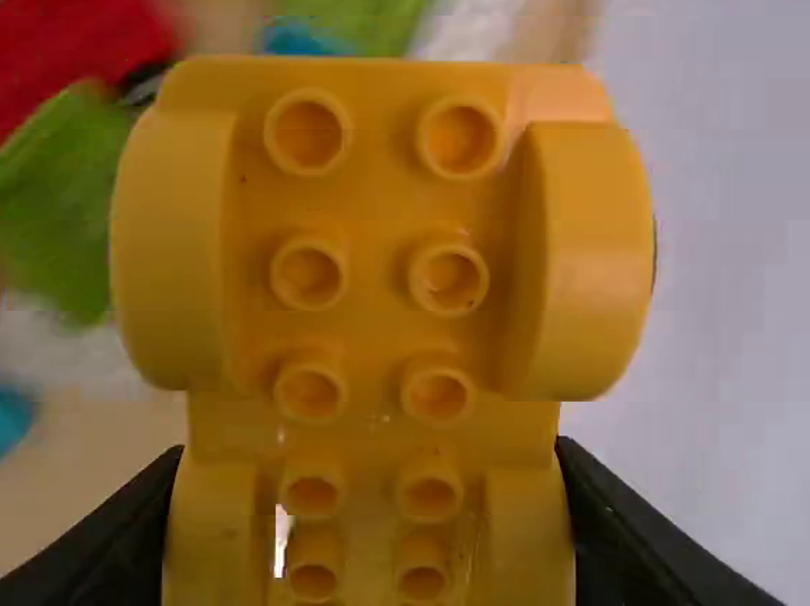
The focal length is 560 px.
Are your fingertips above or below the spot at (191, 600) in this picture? Above
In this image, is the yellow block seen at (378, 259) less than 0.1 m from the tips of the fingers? Yes
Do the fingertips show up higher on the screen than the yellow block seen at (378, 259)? No
